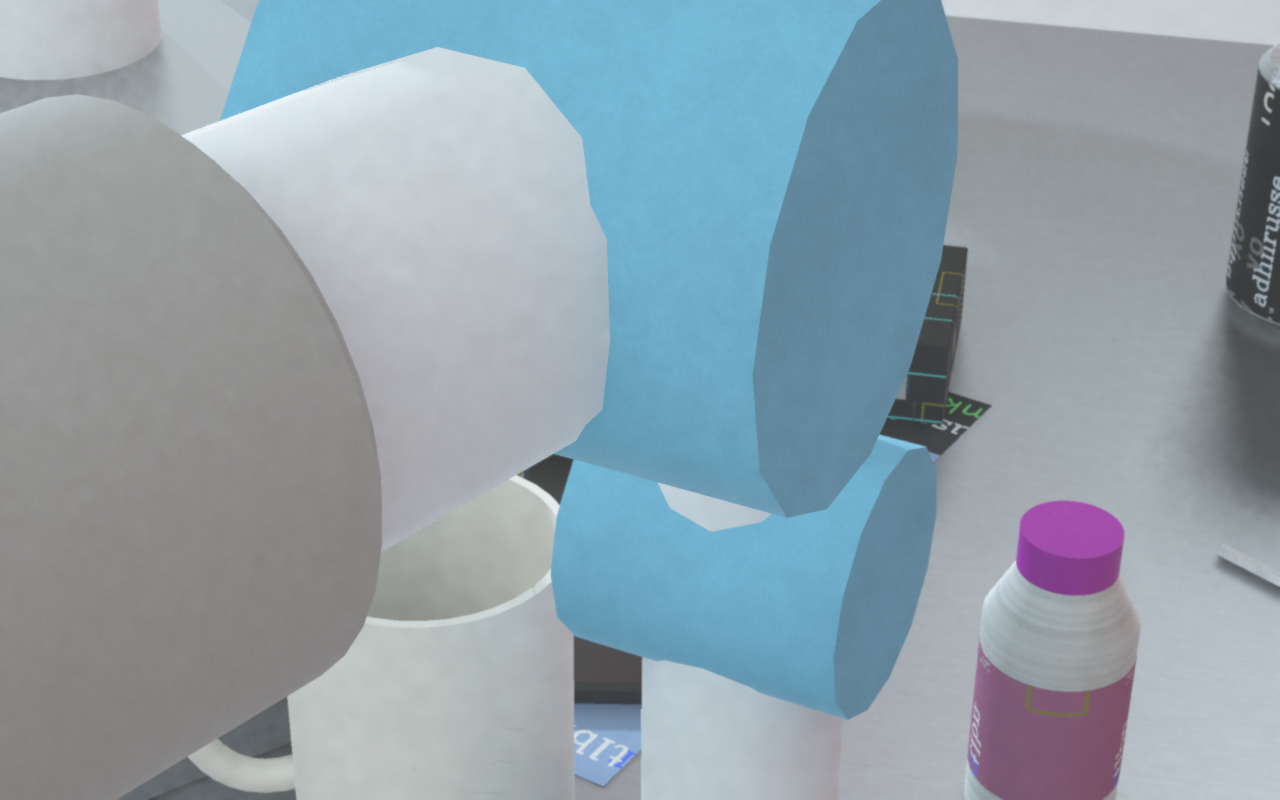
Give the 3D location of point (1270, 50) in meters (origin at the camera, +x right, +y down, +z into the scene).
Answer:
(0.261, -0.145, 0.972)

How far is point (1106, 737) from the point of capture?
69.4 centimetres

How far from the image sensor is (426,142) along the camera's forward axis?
0.26 m

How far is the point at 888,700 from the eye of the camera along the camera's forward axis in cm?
77.3

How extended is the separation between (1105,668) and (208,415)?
1.641ft

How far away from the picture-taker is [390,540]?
0.26 metres

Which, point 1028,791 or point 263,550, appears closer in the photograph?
point 263,550

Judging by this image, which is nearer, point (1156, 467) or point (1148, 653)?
point (1148, 653)

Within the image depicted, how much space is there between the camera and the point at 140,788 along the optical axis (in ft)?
2.37

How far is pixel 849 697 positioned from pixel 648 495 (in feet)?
0.22

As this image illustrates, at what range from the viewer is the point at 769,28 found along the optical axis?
10.52 inches

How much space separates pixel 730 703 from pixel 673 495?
2.27 inches

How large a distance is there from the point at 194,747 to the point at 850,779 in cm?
52.3

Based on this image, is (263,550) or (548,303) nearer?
(263,550)

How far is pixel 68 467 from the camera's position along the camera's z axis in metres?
0.21

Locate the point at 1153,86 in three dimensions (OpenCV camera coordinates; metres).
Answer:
(0.266, -0.162, 1.214)

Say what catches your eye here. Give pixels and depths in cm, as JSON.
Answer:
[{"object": "bottle", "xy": [1055, 663], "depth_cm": 67.6}]

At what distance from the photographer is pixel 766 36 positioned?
26.7cm
